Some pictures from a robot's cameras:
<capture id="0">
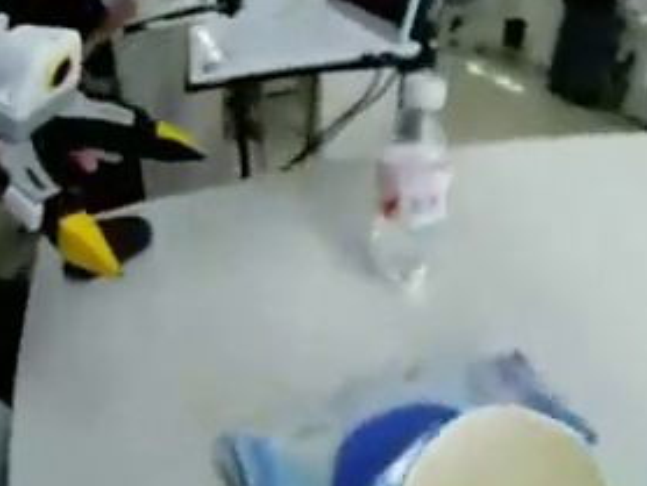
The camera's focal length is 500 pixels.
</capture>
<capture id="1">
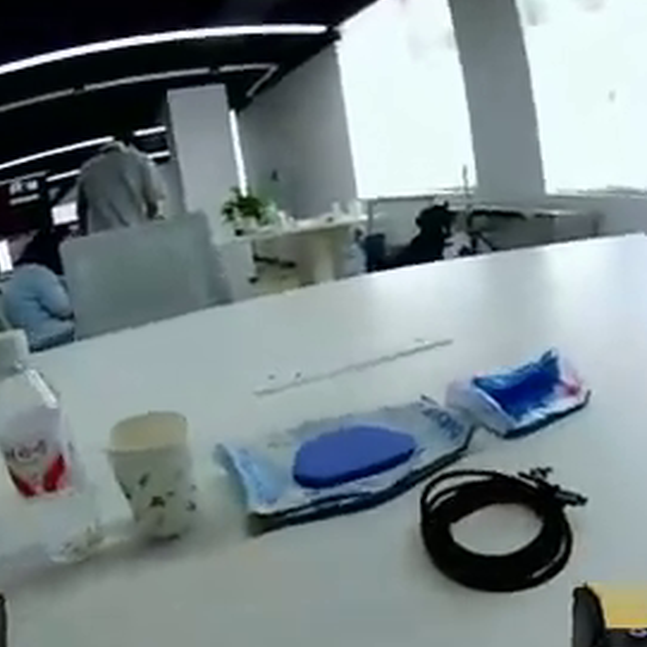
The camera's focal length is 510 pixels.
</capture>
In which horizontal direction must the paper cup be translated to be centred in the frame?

right

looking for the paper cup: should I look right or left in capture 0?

right

